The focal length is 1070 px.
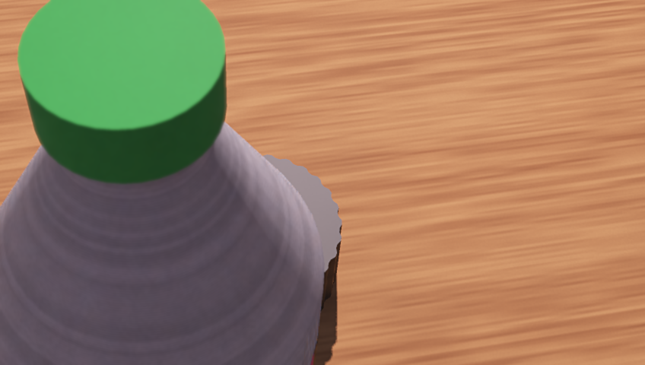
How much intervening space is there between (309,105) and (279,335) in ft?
0.743

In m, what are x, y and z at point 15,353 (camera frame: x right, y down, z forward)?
(-0.054, 0.030, 0.188)

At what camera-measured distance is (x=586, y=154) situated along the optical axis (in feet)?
1.328

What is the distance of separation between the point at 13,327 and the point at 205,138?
55 millimetres

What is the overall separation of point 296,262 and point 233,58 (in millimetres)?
238

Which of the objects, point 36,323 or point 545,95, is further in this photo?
point 545,95

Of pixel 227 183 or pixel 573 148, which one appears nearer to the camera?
pixel 227 183

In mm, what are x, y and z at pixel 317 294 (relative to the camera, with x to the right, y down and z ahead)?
(-1, 21, 202)

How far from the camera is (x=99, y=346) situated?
17.9cm

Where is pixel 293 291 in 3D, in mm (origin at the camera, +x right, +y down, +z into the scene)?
(-5, 20, 194)

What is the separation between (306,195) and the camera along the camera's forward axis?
0.355 metres

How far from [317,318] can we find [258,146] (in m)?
0.196

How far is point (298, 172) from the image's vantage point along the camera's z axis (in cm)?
36.0

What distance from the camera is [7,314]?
18.7 cm

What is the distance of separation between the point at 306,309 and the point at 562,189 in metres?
0.218

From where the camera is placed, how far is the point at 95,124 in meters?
0.148

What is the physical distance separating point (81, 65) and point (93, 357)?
0.053 meters

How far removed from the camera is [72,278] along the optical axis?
0.174 meters

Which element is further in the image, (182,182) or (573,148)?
(573,148)

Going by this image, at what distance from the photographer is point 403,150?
1.315 ft

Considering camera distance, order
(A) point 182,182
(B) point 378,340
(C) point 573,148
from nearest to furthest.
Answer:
1. (A) point 182,182
2. (B) point 378,340
3. (C) point 573,148

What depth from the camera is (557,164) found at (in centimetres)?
40.1

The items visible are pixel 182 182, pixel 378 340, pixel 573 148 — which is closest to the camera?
pixel 182 182
